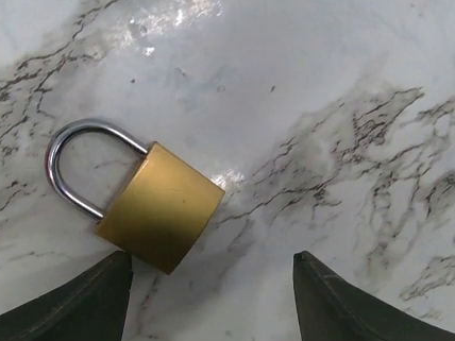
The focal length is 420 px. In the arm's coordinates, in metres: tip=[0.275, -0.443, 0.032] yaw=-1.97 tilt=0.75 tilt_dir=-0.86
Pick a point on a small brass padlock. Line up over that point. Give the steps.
Small brass padlock: at (157, 218)
Where the gripper would land: (197, 248)
Error right in the image: about -0.017 m
Error up in the image: about 0.015 m
Image right, in the arm's axes = (cos(yaw), sin(yaw)) = (cos(-1.97), sin(-1.97)) = (-0.389, -0.921)
Image up, in the arm's axes = (-sin(yaw), cos(yaw)) = (0.921, -0.389)
Move = error right * image right + error up * image up = -0.017 * (-0.389, -0.921) + 0.015 * (0.921, -0.389) = (0.020, 0.010) m
New position = tip + move = (0.275, -0.443) + (0.020, 0.010) = (0.295, -0.433) m
Length of the move = sqrt(0.020^2 + 0.010^2) = 0.022 m
Already lined up (within 0.02 m)? 0.022 >= 0.02, so no
